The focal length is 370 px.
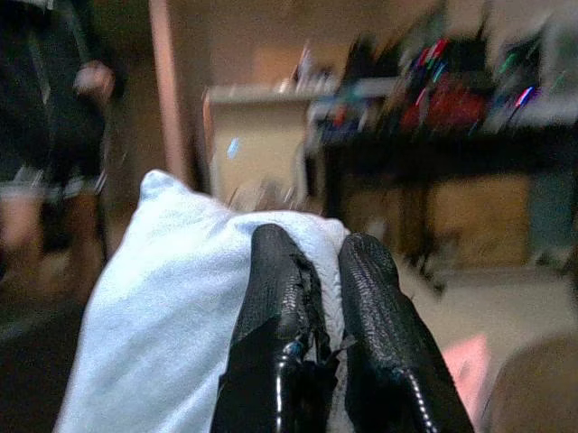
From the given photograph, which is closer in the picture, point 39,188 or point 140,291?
point 140,291

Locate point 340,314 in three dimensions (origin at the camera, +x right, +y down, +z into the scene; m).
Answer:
(0.009, 0.019, 0.069)

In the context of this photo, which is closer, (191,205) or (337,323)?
(337,323)

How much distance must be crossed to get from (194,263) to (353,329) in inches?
2.57

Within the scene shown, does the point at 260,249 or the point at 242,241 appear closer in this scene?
the point at 260,249

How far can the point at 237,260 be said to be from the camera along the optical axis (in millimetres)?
110

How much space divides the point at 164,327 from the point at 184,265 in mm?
19

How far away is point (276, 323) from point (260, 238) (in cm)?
2.8

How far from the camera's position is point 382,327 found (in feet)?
0.198

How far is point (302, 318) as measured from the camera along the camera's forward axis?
2.40 inches

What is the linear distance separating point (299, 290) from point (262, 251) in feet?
0.053

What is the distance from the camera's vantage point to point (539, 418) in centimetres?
35.2

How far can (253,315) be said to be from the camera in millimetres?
65

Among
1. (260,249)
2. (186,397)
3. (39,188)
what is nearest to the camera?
(260,249)

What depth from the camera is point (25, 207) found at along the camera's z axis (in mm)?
1020

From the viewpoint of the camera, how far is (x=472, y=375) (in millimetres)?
469

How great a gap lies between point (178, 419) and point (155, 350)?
0.065ft

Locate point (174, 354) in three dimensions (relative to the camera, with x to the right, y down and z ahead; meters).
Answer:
(-0.033, 0.040, 0.106)

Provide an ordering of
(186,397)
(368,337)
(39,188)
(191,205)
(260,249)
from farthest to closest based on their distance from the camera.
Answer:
1. (39,188)
2. (191,205)
3. (186,397)
4. (260,249)
5. (368,337)

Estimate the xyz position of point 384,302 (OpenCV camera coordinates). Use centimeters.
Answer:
(1.6, 1.6, 6.5)

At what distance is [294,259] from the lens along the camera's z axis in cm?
7.4

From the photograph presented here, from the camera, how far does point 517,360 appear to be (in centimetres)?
46.2

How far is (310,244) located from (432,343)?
0.033m
